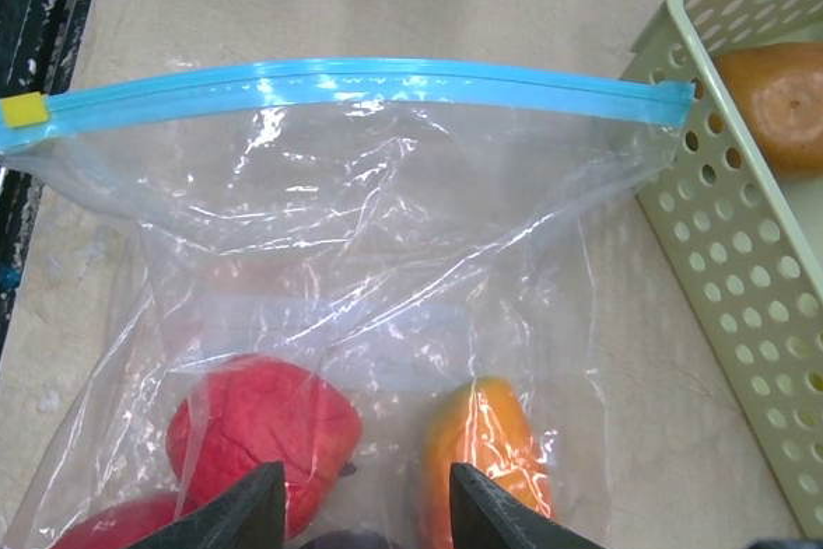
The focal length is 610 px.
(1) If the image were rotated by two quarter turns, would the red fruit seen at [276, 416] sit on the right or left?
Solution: right
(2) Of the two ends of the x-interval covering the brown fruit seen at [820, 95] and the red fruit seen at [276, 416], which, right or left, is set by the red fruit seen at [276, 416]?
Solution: left
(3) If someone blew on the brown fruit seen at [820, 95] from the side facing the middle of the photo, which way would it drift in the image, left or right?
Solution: right
